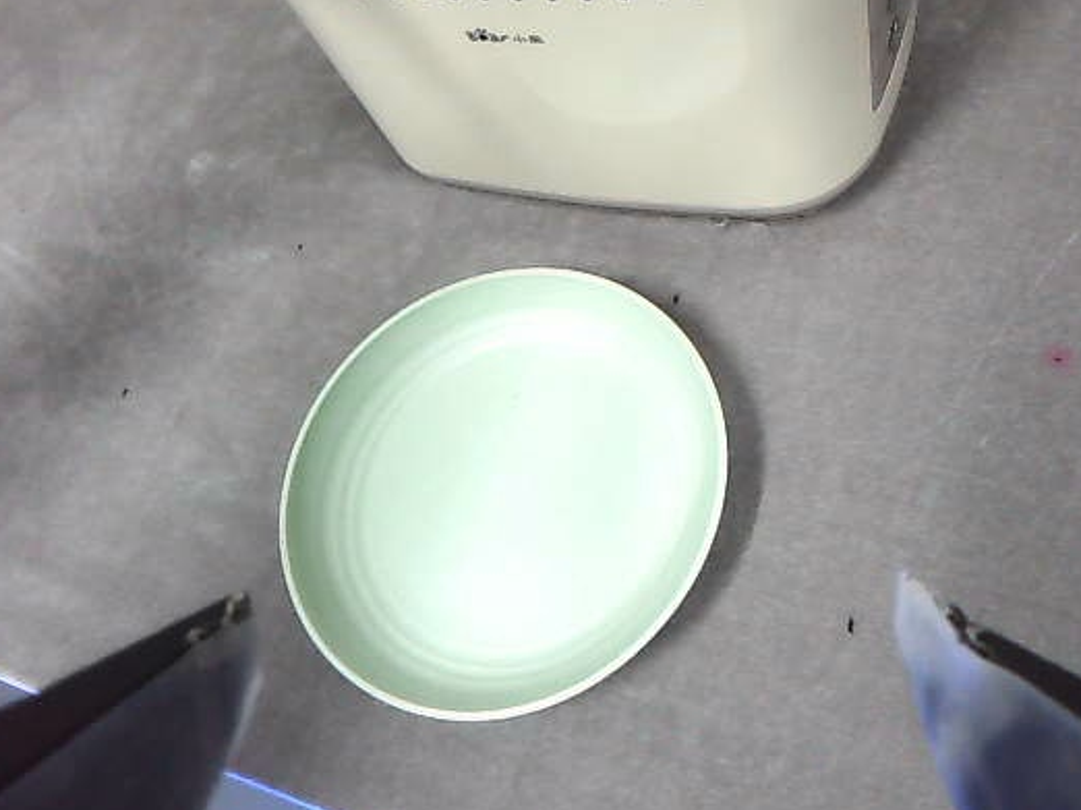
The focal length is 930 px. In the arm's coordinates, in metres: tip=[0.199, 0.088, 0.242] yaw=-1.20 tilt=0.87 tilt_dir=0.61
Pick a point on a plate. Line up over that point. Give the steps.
Plate: pixel (504, 494)
Going straight down, the gripper lands at: (755, 799)
Gap right in the picture ~ -0.099 m
Gap up in the picture ~ 0.126 m
Picture right, in the arm's axes = (cos(yaw), sin(yaw)) = (cos(-1.20), sin(-1.20)) = (0.362, -0.932)
Picture up, in the arm's axes = (-sin(yaw), cos(yaw)) = (0.932, 0.362)
Move = gap right * picture right + gap up * picture up = -0.099 * (0.362, -0.932) + 0.126 * (0.932, 0.362) = (0.082, 0.138) m
New position = tip + move = (0.199, 0.088) + (0.082, 0.138) = (0.281, 0.226) m
Distance to move = sqrt(0.082**2 + 0.138**2) = 0.161 m
Lined up to begin with (within 0.02 m)? 0.161 >= 0.02, so no
